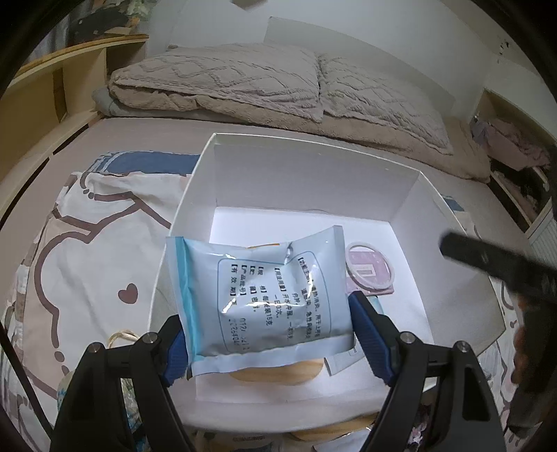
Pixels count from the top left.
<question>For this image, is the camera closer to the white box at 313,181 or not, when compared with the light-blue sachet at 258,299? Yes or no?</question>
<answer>No</answer>
